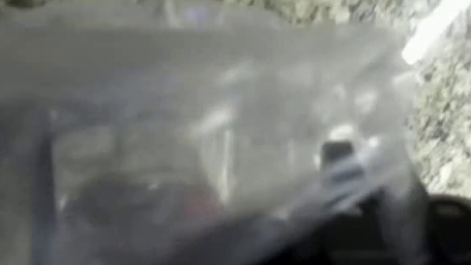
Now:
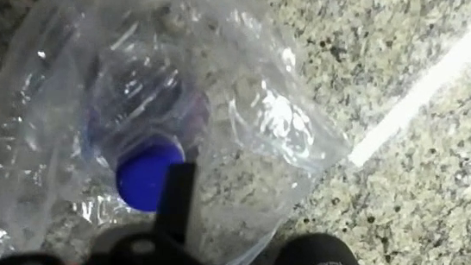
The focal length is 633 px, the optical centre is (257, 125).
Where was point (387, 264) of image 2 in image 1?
out of view
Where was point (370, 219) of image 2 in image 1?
out of view
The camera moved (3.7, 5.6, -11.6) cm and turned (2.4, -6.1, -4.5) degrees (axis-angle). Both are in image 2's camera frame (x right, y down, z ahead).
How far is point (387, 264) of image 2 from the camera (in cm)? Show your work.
Match in image 1: out of view, so can't triangulate
Depth by eye ≈ 52.9 cm
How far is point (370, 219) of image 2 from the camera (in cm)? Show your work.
Match in image 1: out of view, so can't triangulate
Depth by eye ≈ 50.9 cm
